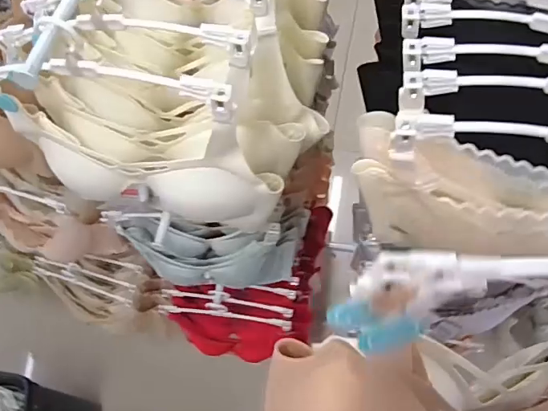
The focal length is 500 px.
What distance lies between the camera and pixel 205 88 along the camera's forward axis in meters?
0.361

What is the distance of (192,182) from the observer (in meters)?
0.526

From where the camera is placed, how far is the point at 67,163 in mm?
535

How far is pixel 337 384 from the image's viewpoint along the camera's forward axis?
0.936 feet
